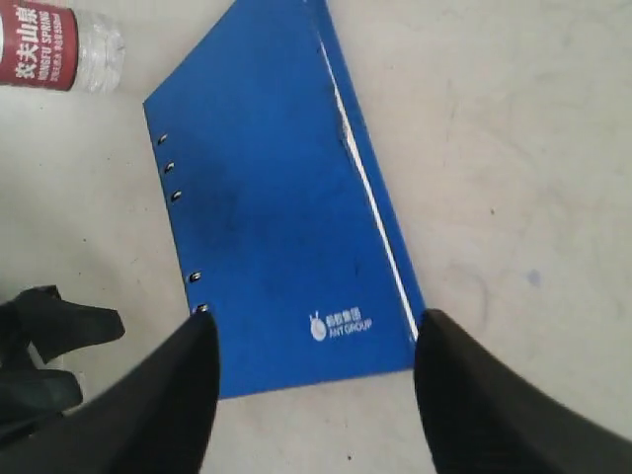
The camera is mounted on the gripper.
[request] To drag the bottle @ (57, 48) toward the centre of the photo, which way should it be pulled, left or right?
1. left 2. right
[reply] 2
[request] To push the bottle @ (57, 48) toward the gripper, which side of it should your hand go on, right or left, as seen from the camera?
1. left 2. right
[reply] 1
